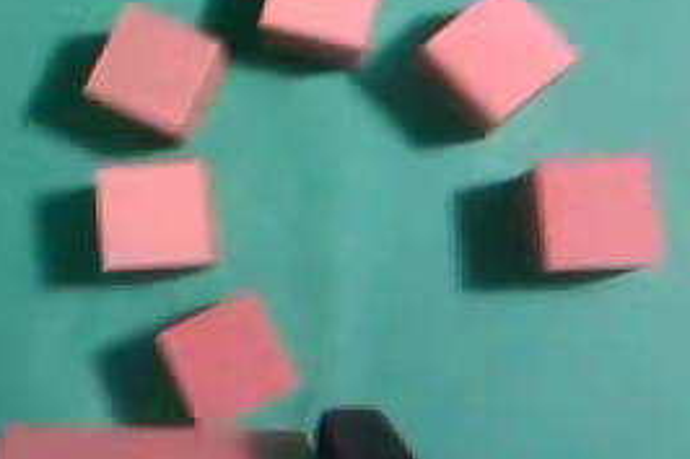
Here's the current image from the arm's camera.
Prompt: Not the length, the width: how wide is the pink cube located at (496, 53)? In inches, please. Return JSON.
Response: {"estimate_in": 1.2}

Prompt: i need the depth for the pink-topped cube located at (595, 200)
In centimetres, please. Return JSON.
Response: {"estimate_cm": 35.1}

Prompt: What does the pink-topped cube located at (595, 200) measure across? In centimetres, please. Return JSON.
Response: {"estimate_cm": 3.2}

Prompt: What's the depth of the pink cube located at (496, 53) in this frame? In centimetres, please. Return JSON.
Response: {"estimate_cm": 35.7}

